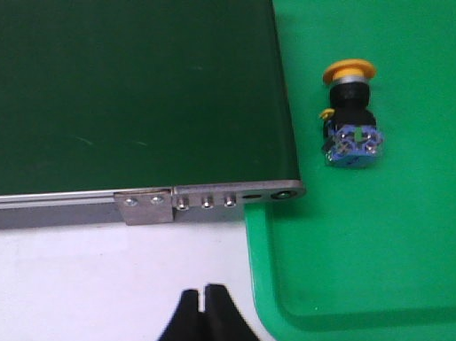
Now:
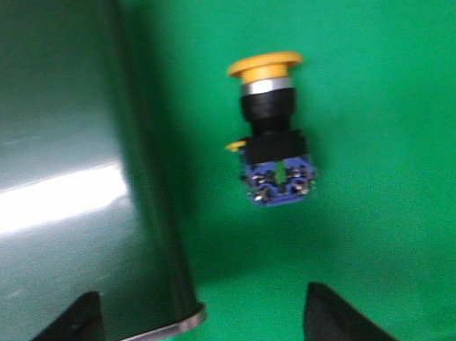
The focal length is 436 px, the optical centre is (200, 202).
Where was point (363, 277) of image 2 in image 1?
[411, 239]
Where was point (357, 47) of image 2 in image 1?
[411, 84]
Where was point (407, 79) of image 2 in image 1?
[446, 109]
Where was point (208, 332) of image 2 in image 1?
[283, 255]
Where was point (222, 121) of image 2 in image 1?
[312, 110]
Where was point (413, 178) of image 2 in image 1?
[451, 174]
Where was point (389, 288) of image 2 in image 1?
[432, 252]
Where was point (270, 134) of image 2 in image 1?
[352, 109]
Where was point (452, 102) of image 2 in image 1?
out of view
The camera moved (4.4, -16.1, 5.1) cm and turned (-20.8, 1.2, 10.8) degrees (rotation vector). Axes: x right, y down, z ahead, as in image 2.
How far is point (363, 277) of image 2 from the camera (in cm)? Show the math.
In image 1: (411, 239)
Lens distortion: small
Without the rotation = (411, 239) rotated by (20.8, -1.2, -10.8) degrees = (399, 37)
Disparity in y = 37 - 277 = -240 px
Pixels from centre = 37 - 202 = -165 px
Depth = (focal length * move down - pixels from centre * move ahead) / disparity = (436 * (-16.1) - (-165) * 5.1) / (-240) = (-7019.6 - (-841.5)) / (-240) = -6178.1 / (-240) = 25.7 cm
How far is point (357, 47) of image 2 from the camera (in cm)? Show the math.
In image 1: (411, 84)
Lens distortion: small
Without the rotation = (411, 84) rotated by (20.8, -1.2, -10.8) degrees = (395, -159)
Disparity in y = -159 - 47 = -206 px
Pixels from centre = -159 - 202 = -361 px
Depth = (focal length * move down - pixels from centre * move ahead) / disparity = (436 * (-16.1) - (-361) * 5.1) / (-206) = (-7019.6 - (-1841.1)) / (-206) = -5178.5 / (-206) = 25.1 cm
